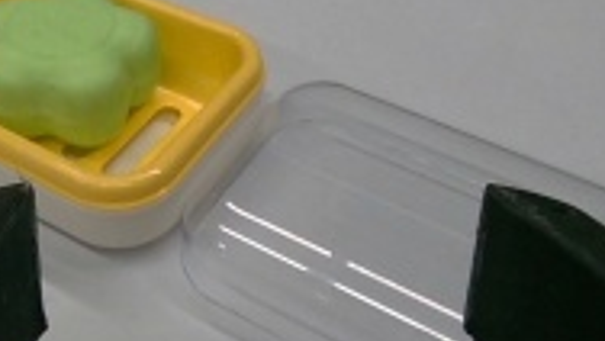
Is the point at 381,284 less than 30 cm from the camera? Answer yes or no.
Yes.
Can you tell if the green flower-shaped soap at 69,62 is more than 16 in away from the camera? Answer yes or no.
No.
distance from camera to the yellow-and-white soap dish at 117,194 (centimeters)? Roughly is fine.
20 cm, roughly.
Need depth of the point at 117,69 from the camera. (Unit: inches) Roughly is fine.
Looks like 9 in.
